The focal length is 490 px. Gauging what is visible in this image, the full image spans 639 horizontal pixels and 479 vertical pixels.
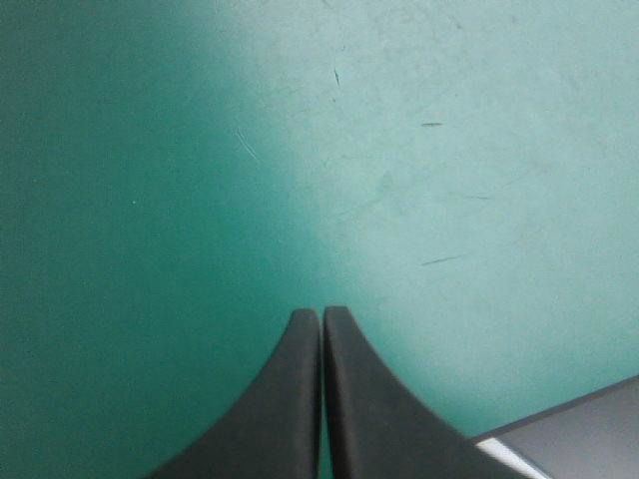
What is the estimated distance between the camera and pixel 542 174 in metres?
0.22

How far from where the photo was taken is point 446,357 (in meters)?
0.20

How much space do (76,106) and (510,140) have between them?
0.683 feet

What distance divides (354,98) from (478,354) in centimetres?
12.6

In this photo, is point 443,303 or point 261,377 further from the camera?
point 443,303

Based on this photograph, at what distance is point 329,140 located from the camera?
23.1 centimetres

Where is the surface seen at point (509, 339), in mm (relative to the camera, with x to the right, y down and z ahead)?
(79, 51, 202)

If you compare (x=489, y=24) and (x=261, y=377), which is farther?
(x=489, y=24)

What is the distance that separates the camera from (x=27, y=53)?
0.26m

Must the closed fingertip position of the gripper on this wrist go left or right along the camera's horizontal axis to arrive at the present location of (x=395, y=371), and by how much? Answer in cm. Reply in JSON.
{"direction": "right", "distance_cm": 3.1}

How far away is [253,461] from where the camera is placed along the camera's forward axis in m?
0.06

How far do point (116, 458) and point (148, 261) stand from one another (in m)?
0.08

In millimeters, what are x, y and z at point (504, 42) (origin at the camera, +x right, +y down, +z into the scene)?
(89, -81, 234)

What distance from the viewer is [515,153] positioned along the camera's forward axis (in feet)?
0.72

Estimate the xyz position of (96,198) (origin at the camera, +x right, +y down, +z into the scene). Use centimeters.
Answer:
(-10.3, -0.8, 23.4)

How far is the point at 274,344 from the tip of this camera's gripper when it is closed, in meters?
0.10

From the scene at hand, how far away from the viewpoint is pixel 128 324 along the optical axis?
0.22 metres

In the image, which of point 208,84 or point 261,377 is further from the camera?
point 208,84

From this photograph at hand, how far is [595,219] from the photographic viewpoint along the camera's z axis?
21.0 centimetres

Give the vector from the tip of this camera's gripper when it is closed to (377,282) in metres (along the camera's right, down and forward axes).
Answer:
(0.025, -0.002, 0.093)

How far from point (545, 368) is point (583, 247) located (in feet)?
0.17

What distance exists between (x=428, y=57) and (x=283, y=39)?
0.235ft

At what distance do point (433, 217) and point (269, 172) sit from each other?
3.05 inches

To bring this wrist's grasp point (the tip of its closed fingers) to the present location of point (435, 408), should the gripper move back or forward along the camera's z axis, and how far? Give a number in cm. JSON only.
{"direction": "forward", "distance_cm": 7.9}

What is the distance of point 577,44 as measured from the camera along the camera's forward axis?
0.23m
